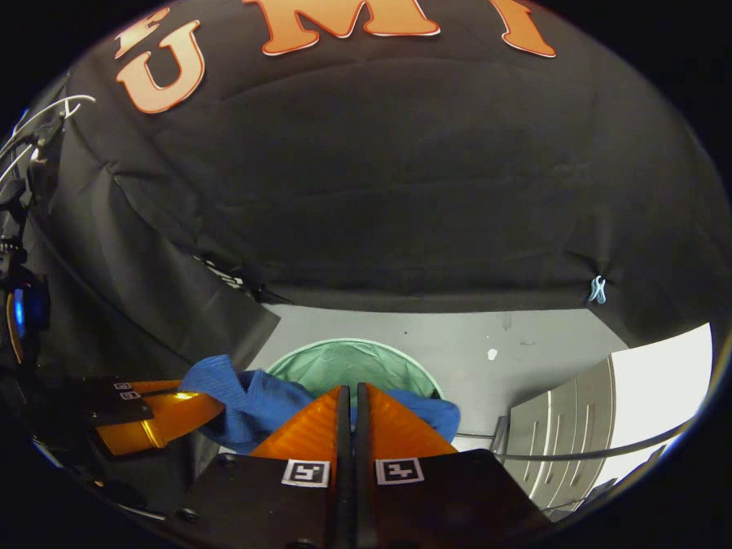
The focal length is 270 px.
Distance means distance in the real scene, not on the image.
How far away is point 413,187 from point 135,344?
103.9cm

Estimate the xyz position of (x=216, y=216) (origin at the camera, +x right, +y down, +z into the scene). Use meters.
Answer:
(-0.498, -0.227, 0.757)

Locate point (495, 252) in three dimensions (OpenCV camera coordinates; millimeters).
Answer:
(429, -85, 785)

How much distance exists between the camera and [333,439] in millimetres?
86

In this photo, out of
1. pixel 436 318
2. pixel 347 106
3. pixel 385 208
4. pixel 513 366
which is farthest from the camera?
pixel 436 318

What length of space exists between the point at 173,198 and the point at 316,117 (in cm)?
58.2

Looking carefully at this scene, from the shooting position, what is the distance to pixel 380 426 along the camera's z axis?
97mm

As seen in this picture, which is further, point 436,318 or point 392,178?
point 436,318

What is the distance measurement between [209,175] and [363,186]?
45.6 centimetres

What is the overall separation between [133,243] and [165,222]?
14.9cm

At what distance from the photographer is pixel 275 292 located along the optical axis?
3.647 ft

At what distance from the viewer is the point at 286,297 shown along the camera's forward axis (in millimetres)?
1128

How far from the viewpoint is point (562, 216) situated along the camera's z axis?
62.7 cm

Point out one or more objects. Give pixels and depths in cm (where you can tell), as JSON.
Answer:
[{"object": "green hamper", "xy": [354, 363], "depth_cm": 56.2}, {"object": "pale cabinet", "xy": [567, 437]}, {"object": "blue garment", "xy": [248, 400]}]

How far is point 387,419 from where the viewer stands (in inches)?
4.02

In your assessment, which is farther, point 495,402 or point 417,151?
point 495,402

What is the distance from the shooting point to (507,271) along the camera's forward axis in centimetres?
85.4

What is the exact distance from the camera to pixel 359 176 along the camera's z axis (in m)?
0.620
